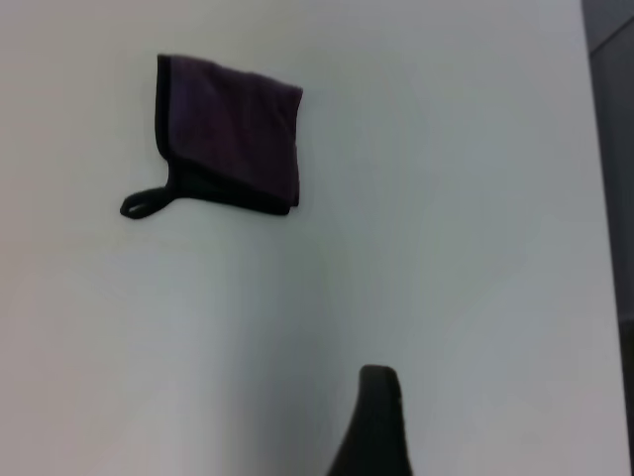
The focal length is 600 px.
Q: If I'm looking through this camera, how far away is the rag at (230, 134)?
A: I'd estimate 463 millimetres.
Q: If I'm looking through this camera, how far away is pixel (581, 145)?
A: I'd estimate 533 millimetres.
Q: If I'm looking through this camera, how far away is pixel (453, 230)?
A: I'd estimate 496 millimetres.
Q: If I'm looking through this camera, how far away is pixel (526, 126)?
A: I'd estimate 528 millimetres.
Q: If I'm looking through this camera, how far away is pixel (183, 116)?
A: I'd estimate 457 millimetres.
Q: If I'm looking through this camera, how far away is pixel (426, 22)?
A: I'd estimate 537 millimetres.
